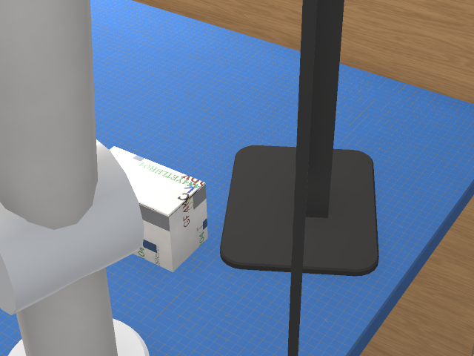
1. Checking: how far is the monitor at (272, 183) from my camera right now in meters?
about 0.987 metres
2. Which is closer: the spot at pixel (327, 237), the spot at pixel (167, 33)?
the spot at pixel (327, 237)
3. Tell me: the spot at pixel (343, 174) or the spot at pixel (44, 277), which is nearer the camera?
the spot at pixel (44, 277)
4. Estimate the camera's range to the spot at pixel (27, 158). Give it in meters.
about 0.541 metres
